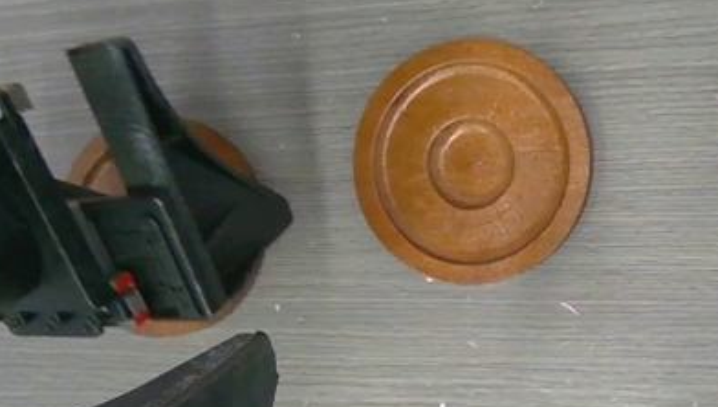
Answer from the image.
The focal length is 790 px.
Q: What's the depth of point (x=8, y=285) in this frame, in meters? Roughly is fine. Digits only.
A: 0.29
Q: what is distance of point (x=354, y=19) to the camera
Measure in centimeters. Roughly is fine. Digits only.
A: 39
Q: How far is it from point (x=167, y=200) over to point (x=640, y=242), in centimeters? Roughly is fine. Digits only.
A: 19
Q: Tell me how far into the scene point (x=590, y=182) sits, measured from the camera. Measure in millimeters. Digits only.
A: 344
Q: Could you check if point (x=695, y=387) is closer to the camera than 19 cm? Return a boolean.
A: false
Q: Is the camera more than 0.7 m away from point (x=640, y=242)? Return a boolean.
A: false
